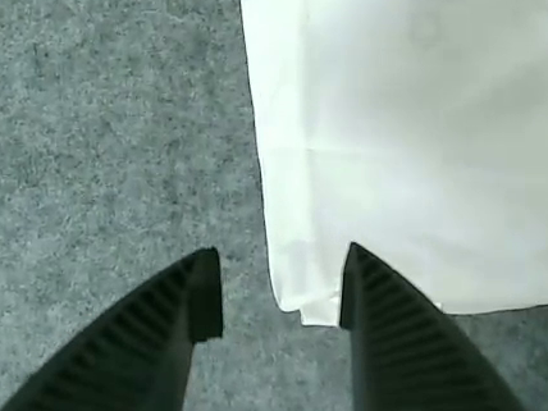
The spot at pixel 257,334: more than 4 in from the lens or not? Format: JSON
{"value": true}
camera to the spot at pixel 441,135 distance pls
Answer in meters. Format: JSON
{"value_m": 0.230}
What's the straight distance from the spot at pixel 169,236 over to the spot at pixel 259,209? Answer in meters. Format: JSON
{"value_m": 0.040}
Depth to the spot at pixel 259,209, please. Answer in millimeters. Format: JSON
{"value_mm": 240}
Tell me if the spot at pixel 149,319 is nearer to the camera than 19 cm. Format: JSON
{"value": true}
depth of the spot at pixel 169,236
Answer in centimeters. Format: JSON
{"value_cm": 24.5}
